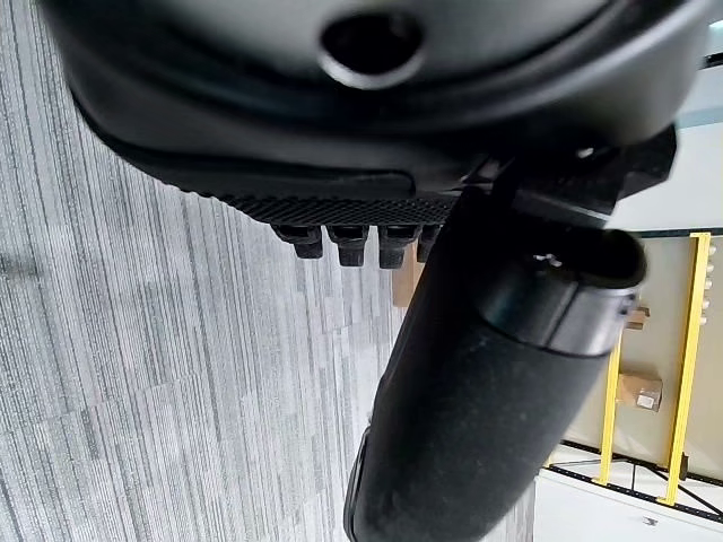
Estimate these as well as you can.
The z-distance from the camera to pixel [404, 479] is 6.9 cm.
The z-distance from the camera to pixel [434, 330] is 6.1 cm.
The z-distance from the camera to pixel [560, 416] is 6.1 cm.
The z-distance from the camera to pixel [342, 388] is 107.6 cm.
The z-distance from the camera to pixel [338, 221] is 9.9 cm.
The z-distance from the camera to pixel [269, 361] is 84.9 cm.
